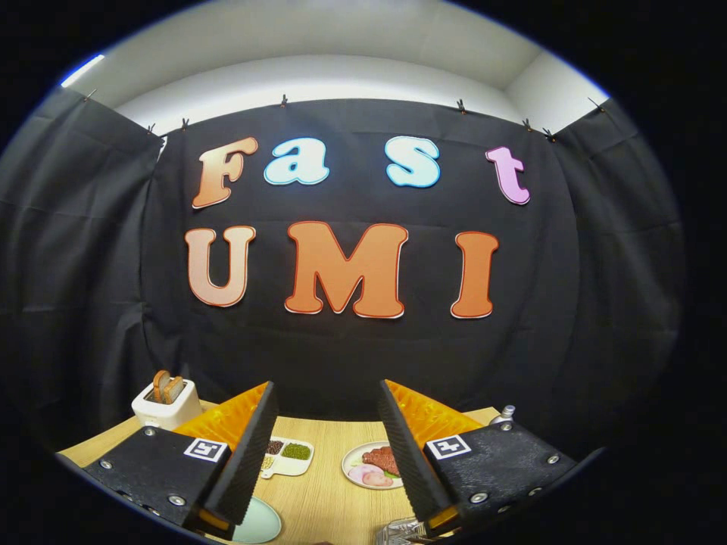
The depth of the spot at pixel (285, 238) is 0.745 m.
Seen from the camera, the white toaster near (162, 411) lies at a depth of 0.306 m.
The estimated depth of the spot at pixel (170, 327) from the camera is 0.750 m.
